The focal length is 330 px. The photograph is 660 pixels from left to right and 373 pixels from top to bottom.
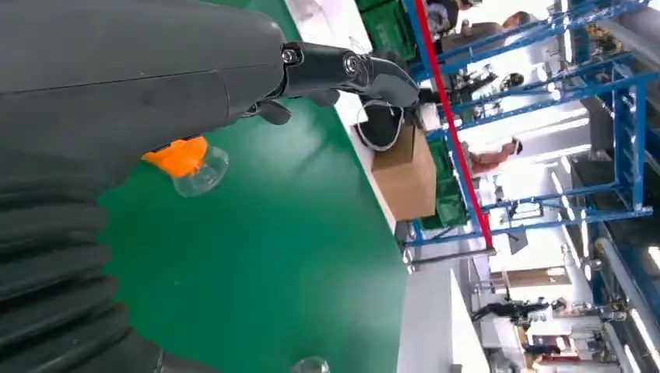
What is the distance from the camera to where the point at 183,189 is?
0.358 metres
